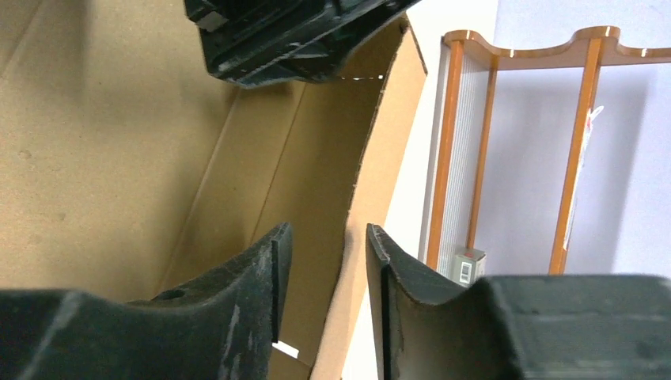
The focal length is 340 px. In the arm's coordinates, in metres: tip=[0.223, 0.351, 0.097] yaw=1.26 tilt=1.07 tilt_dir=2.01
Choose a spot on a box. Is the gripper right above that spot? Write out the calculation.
Box: at (161, 161)
Going straight down, the gripper lands at: (215, 200)
Offset right in the image ~ -0.025 m
Offset up in the image ~ 0.026 m
Image right, in the arm's axes = (cos(yaw), sin(yaw)) = (cos(1.26), sin(1.26)) = (0.306, 0.952)
Image up, in the arm's axes = (-sin(yaw), cos(yaw)) = (-0.952, 0.306)
Move = offset right * image right + offset up * image up = -0.025 * (0.306, 0.952) + 0.026 * (-0.952, 0.306) = (-0.032, -0.016) m
Goal = tip + move = (0.223, 0.351) + (-0.032, -0.016) = (0.191, 0.335) m
Length of the move = sqrt((-0.032)**2 + (-0.016)**2) = 0.036 m
Lined up (within 0.02 m)? 0.036 >= 0.02, so no
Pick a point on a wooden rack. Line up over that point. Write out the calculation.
Wooden rack: at (593, 51)
Going straight down, the gripper lands at: (215, 200)
Offset right in the image ~ 0.363 m
Offset up in the image ~ 0.111 m
Image right, in the arm's axes = (cos(yaw), sin(yaw)) = (cos(1.26), sin(1.26)) = (0.306, 0.952)
Image up, in the arm's axes = (-sin(yaw), cos(yaw)) = (-0.952, 0.306)
Move = offset right * image right + offset up * image up = 0.363 * (0.306, 0.952) + 0.111 * (-0.952, 0.306) = (0.005, 0.380) m
Goal = tip + move = (0.223, 0.351) + (0.005, 0.380) = (0.228, 0.731) m
Length of the move = sqrt(0.005**2 + 0.380**2) = 0.380 m
Already lined up (within 0.02 m)? 0.380 >= 0.02, so no
